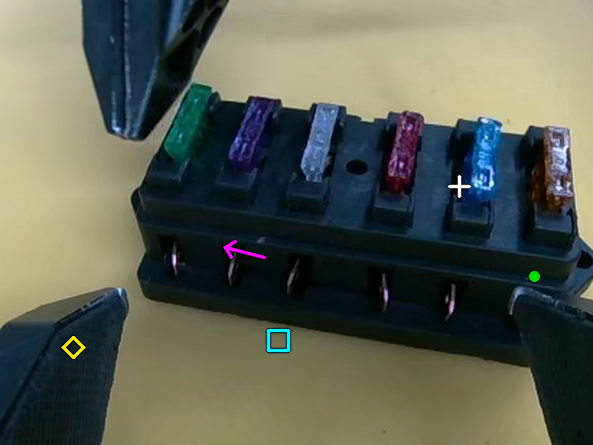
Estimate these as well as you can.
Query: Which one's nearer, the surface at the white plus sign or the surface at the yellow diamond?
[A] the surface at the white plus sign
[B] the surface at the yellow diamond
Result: [B] the surface at the yellow diamond
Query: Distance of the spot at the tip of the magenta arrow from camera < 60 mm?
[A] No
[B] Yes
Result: [A] No
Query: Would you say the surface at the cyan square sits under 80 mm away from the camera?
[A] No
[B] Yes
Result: [A] No
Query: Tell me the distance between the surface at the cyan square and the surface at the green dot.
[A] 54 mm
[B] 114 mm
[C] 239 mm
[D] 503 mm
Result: [A] 54 mm
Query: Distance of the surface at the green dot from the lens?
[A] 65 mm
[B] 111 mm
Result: [B] 111 mm
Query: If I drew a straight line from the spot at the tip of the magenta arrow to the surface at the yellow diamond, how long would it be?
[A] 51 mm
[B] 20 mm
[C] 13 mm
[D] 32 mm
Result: [A] 51 mm
